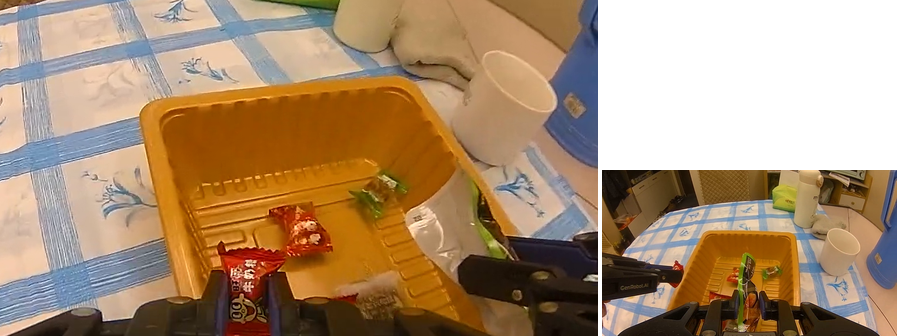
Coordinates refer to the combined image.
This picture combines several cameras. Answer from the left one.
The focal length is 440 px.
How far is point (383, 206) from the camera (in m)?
0.33
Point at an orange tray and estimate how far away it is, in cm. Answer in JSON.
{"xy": [166, 166], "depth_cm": 25.1}
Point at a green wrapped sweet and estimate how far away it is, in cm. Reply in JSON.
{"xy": [380, 190], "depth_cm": 33.0}
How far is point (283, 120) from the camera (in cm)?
31.4
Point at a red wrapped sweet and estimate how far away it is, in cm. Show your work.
Position in the image: (303, 230)
Opposite edges: (290, 205), (312, 255)
Size in the image = √((312 − 290)² + (255 − 205)²) = 55 px
Actual size ≈ 3.9 cm
Depth = focal length × actual size / size in the image = 440 × 3.9 / 55 = 31.2 cm
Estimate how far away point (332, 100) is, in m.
0.32
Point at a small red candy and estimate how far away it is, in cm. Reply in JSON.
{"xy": [247, 286], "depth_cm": 14.8}
